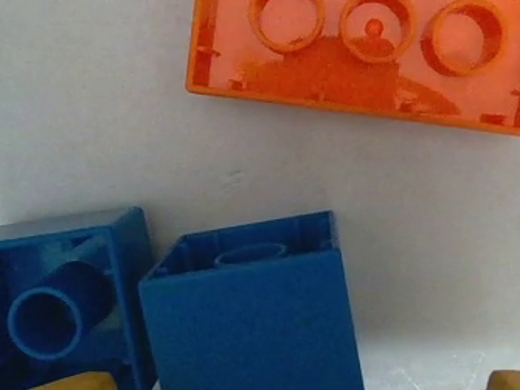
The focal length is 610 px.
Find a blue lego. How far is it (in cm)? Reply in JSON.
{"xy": [244, 302], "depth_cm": 9.3}
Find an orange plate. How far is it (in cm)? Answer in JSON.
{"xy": [329, 14], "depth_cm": 11.1}
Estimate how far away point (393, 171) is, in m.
0.12
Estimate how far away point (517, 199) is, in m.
0.12
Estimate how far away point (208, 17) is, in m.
0.11
